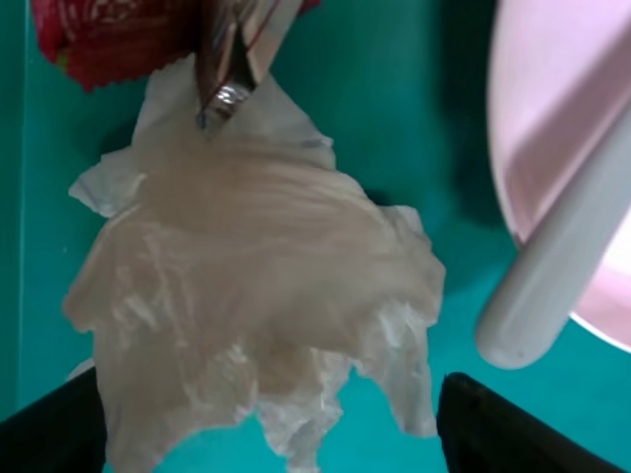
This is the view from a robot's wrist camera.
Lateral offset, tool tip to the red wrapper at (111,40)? Left 29 millimetres.
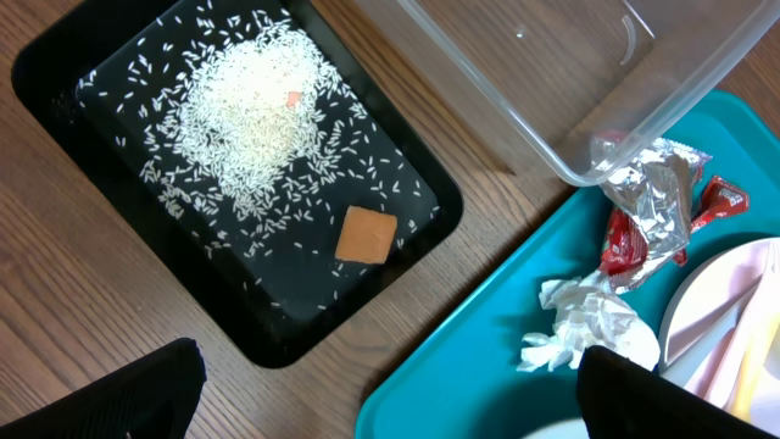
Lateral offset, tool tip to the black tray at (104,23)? Left 198 millimetres.
